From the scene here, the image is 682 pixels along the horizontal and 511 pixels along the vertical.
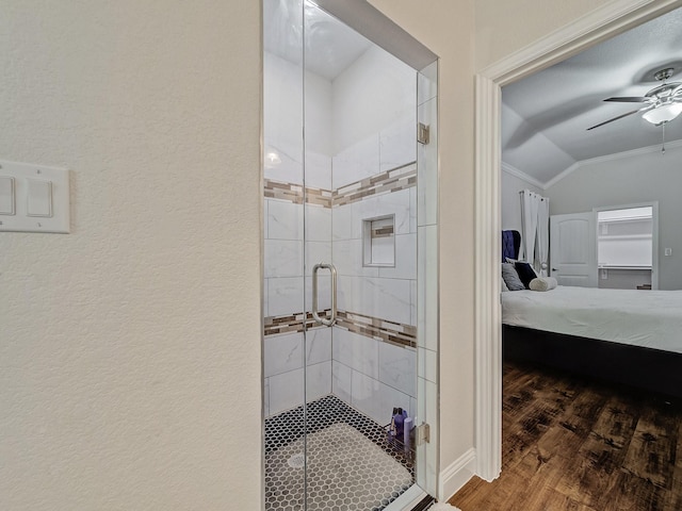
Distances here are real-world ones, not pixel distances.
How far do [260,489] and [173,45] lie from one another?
121 centimetres

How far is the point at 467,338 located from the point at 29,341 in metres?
1.61

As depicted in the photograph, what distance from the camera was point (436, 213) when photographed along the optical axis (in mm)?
1368

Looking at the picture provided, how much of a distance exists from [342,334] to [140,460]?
5.45 ft

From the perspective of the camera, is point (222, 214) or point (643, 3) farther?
point (643, 3)

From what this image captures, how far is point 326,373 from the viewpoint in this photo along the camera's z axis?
2.17 meters

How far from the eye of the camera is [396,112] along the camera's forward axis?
1.90m

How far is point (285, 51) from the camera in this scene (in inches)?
63.3

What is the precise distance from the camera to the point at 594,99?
3.26m

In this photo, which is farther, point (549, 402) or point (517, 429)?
point (549, 402)

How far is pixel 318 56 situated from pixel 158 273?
197 centimetres

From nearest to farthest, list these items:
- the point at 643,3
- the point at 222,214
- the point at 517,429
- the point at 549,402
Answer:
1. the point at 222,214
2. the point at 643,3
3. the point at 517,429
4. the point at 549,402

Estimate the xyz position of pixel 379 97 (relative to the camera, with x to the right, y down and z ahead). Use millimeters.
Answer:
(275, -1120, 2035)

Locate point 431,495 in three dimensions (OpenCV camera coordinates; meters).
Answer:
(0.44, 1.17, 1.39)

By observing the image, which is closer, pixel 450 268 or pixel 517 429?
pixel 450 268

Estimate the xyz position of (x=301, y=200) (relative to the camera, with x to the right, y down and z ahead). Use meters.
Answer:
(-0.28, -0.38, 2.01)

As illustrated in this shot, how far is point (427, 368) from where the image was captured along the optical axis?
1.41 m

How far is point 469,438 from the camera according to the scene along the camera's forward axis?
1532 millimetres

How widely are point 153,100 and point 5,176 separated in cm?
31

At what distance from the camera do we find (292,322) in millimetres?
1961

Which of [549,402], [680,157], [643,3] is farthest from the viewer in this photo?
[680,157]

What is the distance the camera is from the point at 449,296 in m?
1.42

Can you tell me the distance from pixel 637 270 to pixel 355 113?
21.7 feet
